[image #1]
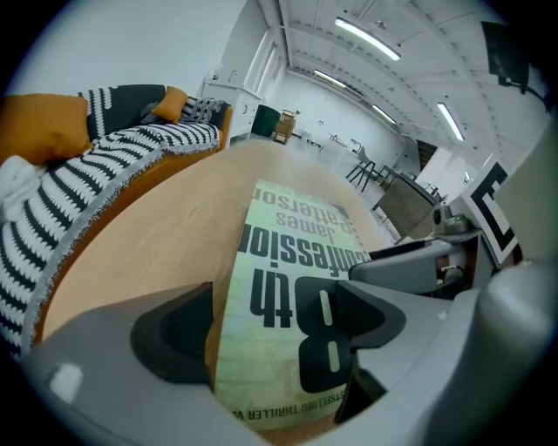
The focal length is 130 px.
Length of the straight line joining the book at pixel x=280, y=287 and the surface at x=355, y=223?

I'd say 26.8 centimetres.

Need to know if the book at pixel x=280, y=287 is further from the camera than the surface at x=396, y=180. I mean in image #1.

nope

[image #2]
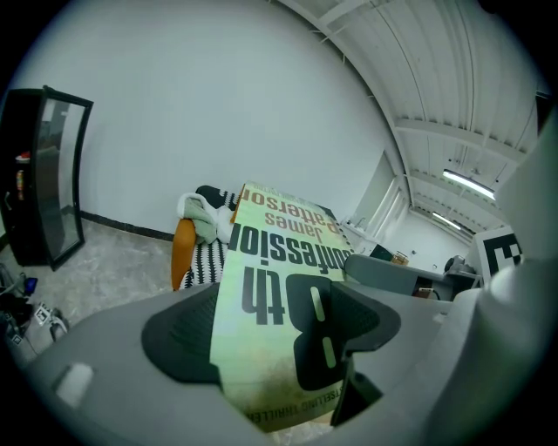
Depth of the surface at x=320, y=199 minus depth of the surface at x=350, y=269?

156.4 centimetres more distance.

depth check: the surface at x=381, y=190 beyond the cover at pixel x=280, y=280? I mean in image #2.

yep

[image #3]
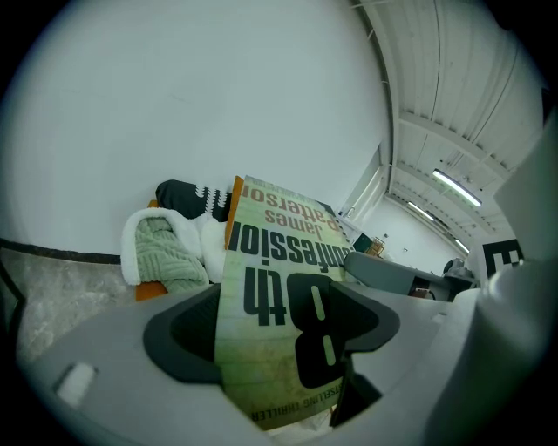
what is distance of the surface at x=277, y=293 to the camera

The depth is 9.5 centimetres.

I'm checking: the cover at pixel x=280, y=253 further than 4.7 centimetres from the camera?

yep

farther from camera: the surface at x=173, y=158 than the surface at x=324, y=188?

nope

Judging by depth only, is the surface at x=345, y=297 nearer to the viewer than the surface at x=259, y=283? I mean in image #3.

yep

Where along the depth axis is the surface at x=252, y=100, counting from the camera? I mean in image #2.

It's about 85.2 centimetres away.

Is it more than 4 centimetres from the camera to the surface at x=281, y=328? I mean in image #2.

yep

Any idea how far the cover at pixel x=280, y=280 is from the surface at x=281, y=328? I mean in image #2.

Around 3.5 centimetres.

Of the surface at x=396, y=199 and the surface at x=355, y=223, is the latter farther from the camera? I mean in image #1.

nope

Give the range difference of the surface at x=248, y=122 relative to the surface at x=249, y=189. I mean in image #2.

Close to 78.7 centimetres.

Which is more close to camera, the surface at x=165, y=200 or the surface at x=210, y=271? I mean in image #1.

The surface at x=210, y=271 sits closer.

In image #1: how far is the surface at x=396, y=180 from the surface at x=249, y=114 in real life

About 240.8 centimetres apart.

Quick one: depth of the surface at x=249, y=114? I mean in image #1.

The camera is 165.6 centimetres from the surface at x=249, y=114.

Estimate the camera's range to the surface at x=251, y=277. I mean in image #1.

Depth: 8.8 centimetres.

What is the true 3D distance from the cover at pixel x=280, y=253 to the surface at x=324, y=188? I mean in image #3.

Approximately 149.1 centimetres.

